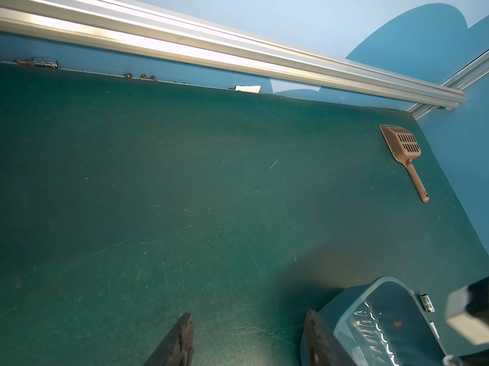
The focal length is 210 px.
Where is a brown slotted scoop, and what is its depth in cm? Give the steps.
Position in the image: (400, 140)
Edge pixels: (394, 125), (428, 200)
Size in pixels = √((428 - 394)² + (200 - 125)²) = 82 px
True size ≈ 17.5 cm
Depth = focal length × true size / size in pixels = 210 × 17.5 / 82 = 44.8 cm
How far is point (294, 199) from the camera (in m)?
0.304
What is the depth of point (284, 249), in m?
0.269
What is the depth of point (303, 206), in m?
0.306
